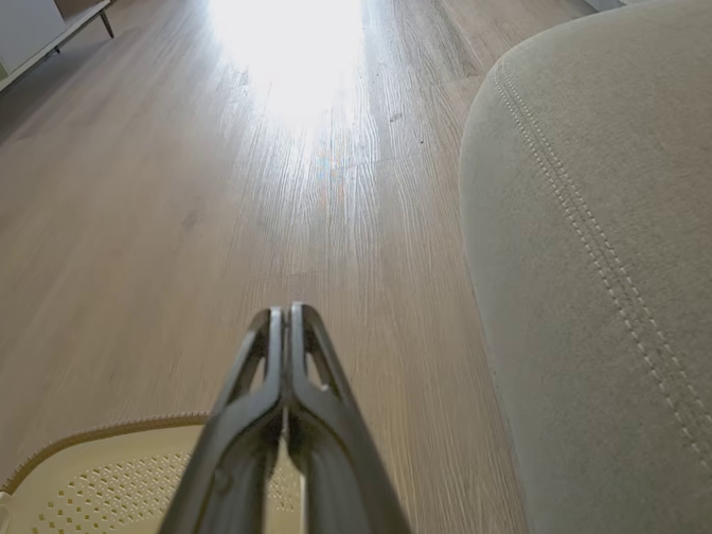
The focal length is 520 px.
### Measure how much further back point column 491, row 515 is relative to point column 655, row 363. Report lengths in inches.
11 inches

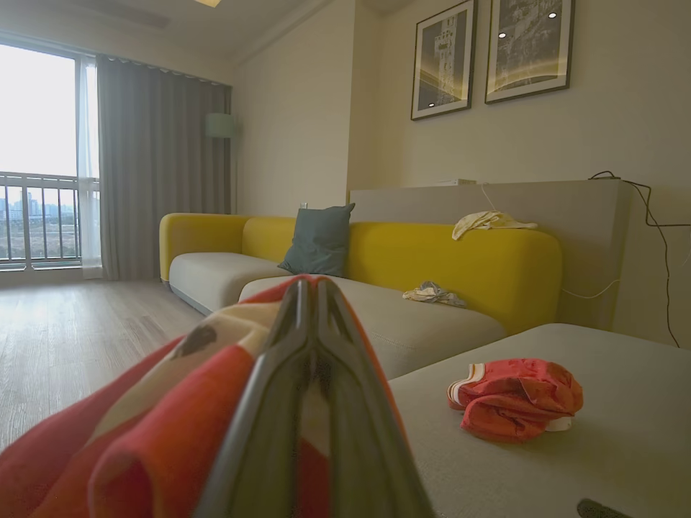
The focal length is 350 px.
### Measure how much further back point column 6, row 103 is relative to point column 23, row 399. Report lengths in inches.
53 inches

